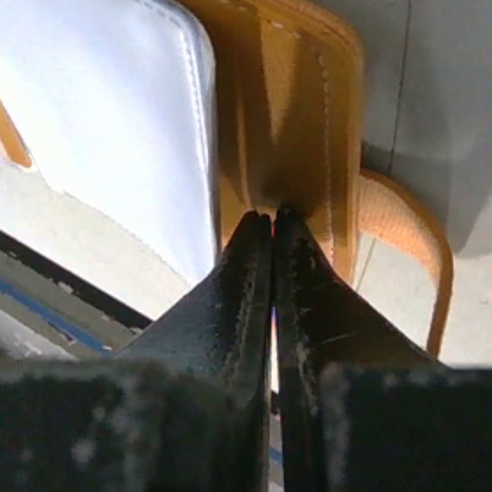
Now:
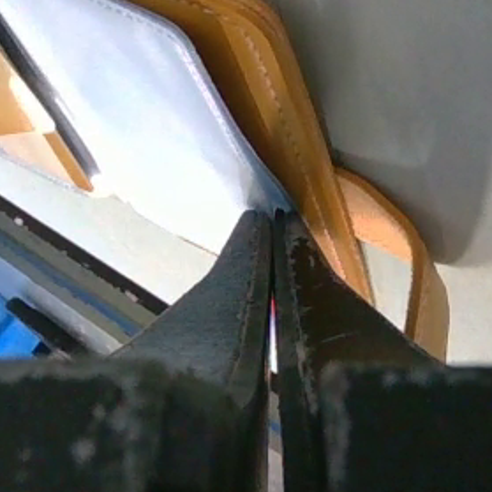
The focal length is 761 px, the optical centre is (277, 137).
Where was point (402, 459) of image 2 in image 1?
on the gripper
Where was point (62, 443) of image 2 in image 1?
on the gripper
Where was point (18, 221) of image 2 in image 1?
out of view
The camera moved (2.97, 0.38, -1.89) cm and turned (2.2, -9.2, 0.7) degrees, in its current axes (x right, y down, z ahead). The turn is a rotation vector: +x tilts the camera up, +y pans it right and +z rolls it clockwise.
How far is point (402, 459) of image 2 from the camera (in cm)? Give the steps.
Same point in image 1: it moves with the camera, so can't triangulate
Depth by eye: about 3.2 cm
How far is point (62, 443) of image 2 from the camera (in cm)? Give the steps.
Same point in image 1: it moves with the camera, so can't triangulate
Depth by eye: about 3.3 cm
